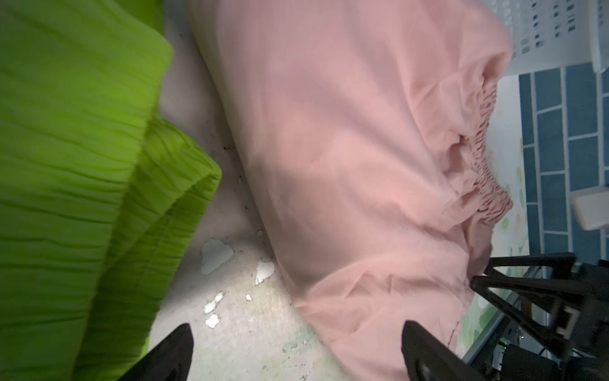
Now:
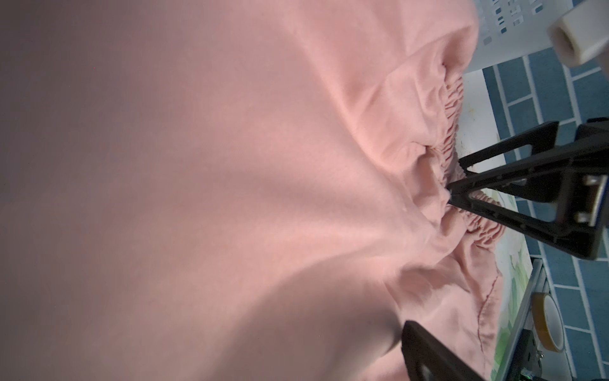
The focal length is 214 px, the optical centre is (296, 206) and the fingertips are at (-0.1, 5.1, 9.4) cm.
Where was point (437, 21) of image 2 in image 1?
[484, 48]
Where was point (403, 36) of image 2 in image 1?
[459, 56]
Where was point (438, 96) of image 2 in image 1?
[476, 98]
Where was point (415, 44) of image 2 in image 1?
[465, 61]
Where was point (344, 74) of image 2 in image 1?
[414, 74]
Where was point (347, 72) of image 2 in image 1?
[416, 73]
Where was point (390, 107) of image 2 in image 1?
[439, 101]
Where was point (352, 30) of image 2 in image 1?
[428, 49]
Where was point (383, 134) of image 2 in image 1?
[429, 119]
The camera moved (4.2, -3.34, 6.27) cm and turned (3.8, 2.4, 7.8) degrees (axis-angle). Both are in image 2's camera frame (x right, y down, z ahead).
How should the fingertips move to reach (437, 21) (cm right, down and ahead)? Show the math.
Match in image 1: (484, 48)
Lens distortion: small, but non-square pixels can throw off triangulation
Depth by eye ≈ 10.1 cm
Right of the camera ≈ 6.7 cm
Down from the camera ≈ -8.2 cm
Offset = (right, down, depth) − fingertips = (6.7, -8.2, 10.1) − (-0.1, 5.1, 9.4) = (6.8, -13.3, 0.7) cm
Between the fingers? no
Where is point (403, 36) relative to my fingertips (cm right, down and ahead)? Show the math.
Match in image 1: (459, 56)
Lens distortion: small, but non-square pixels can throw off triangulation
Depth by eye ≈ 9.3 cm
Right of the camera ≈ 4.7 cm
Down from the camera ≈ -6.9 cm
Offset = (right, down, depth) − fingertips = (4.7, -6.9, 9.3) − (-0.1, 5.1, 9.4) = (4.8, -12.0, -0.1) cm
Between the fingers? no
